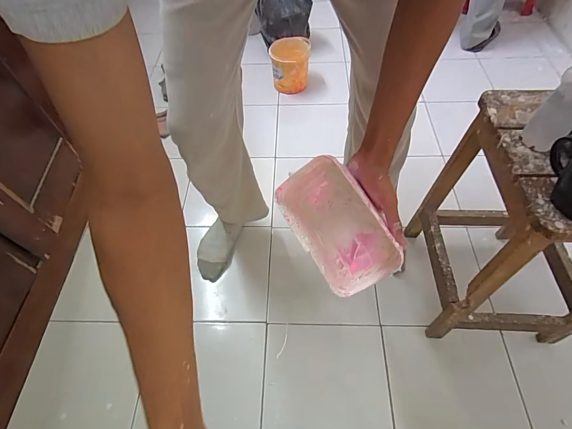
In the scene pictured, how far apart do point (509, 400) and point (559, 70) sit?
1.46 metres

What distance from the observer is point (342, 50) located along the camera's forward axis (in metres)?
1.58

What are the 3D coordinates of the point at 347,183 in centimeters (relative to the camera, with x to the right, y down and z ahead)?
(9.4, -4.7, 50.8)

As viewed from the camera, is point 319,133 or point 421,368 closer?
point 421,368

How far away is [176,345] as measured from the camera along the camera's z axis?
1.137ft

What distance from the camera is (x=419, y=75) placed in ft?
1.44

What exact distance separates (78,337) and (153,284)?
2.492 ft

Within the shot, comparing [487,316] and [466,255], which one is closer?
[487,316]

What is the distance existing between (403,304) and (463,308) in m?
0.21

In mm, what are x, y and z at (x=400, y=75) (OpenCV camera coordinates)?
(154, -187, 450)

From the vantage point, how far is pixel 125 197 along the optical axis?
290 millimetres

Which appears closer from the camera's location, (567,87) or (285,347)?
(567,87)

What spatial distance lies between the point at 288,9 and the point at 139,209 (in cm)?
143.4

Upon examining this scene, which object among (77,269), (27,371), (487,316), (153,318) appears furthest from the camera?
(77,269)

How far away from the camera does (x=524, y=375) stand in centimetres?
80.3

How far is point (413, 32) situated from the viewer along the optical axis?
426 millimetres

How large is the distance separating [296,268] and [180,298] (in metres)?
0.65

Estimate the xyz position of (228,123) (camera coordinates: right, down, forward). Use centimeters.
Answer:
(-11.5, -17.9, 66.0)

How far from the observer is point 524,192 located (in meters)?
0.48

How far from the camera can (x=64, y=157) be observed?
39.56 inches

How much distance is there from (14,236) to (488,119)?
42.02 inches

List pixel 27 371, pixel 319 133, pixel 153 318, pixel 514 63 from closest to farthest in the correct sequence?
pixel 153 318 < pixel 27 371 < pixel 319 133 < pixel 514 63

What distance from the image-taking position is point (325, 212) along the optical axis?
52.9cm
